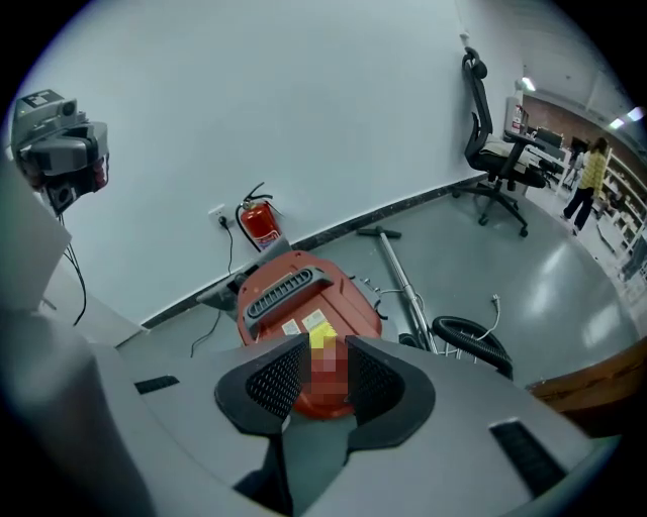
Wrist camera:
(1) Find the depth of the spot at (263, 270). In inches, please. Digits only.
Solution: 11.0
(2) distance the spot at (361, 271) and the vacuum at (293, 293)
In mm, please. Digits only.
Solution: 618
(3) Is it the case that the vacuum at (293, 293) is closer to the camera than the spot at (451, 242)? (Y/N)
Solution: Y.
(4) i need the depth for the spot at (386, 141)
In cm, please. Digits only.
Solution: 64.0
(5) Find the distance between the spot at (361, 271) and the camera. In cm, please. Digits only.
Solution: 76.8
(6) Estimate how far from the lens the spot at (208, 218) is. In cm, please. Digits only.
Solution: 58.3
